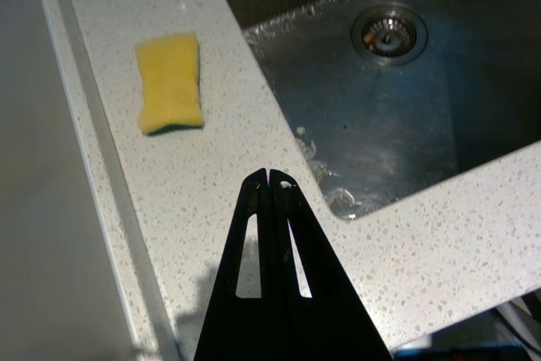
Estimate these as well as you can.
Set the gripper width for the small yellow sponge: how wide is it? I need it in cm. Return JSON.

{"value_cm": 5.0}

